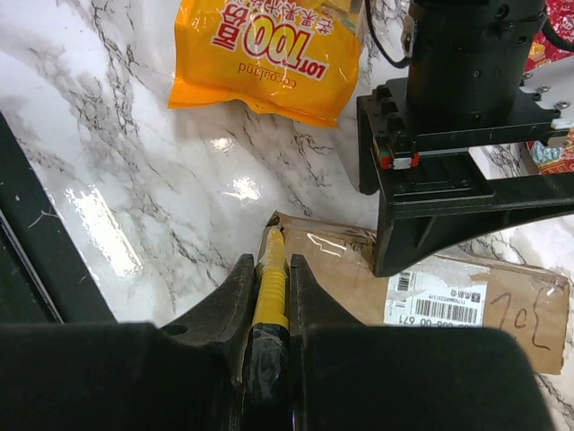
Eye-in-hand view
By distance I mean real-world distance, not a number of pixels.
Q1. Compute the norm of the vector from pixel (473, 263) to pixel (358, 261).
A1. 8.5 cm

Q2. Find the distance between pixel (44, 24) and the camera.
A2. 26.4 cm

Q3. What is the distance between the camera and pixel (526, 294)?
A3. 25.6 cm

Q4. Does pixel (358, 261) fall at a range of less than 10 cm from the camera? True or false?
A4. false

